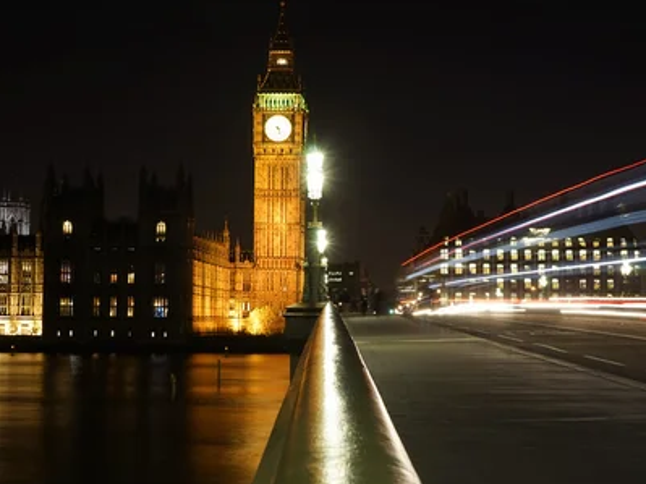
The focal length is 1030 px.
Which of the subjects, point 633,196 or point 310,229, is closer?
point 310,229

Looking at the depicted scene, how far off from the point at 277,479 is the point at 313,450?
365mm

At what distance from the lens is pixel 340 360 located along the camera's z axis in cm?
929

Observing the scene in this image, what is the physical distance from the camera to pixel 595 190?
2352 inches

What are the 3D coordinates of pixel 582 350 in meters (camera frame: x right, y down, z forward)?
(6.46, 2.70, 25.23)

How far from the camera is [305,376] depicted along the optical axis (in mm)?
8238

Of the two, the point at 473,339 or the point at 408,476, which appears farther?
the point at 473,339

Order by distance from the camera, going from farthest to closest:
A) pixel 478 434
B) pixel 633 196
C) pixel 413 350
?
pixel 633 196 > pixel 413 350 > pixel 478 434

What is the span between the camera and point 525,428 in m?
9.98

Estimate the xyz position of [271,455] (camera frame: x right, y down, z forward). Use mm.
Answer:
(-272, 1125, 5399)

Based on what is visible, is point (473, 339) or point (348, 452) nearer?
point (348, 452)

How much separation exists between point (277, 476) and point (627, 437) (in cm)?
658

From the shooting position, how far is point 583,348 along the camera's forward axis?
1020 inches

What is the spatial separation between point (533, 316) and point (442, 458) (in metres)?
51.1

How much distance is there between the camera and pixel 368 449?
3.69 m

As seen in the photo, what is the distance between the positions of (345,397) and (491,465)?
2.63m

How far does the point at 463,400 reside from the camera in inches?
499

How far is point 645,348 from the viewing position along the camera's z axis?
999 inches

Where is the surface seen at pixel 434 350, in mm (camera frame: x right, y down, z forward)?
(2596, 2523, 23709)

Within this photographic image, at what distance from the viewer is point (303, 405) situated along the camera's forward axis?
553cm

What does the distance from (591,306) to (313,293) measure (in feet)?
115

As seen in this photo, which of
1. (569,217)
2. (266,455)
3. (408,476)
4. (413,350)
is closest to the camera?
(408,476)

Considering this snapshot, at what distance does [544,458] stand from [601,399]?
4848mm
